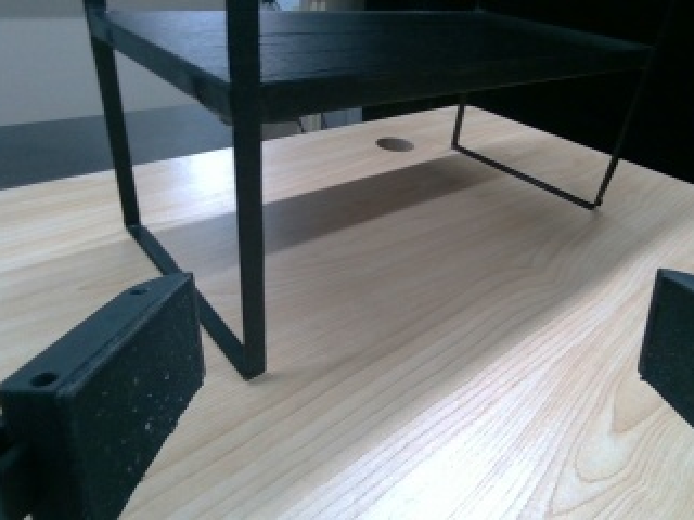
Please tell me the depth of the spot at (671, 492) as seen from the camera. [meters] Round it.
0.26 meters.
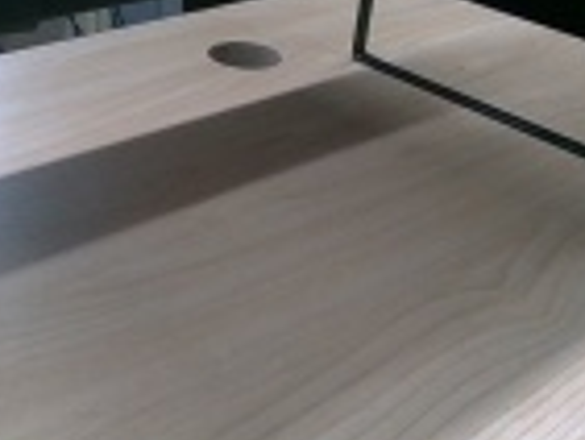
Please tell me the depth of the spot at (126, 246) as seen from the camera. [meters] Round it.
0.47 meters.
